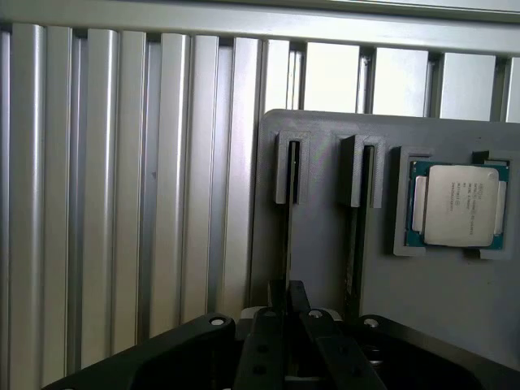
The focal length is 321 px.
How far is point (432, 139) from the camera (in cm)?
17.6
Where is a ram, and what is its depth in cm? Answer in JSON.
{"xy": [291, 212], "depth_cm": 15.5}
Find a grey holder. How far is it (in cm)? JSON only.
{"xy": [326, 243], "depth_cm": 17.7}
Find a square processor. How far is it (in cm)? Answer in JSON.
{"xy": [454, 204], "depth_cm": 16.4}
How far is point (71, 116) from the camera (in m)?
0.18
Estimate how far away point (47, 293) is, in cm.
18.1
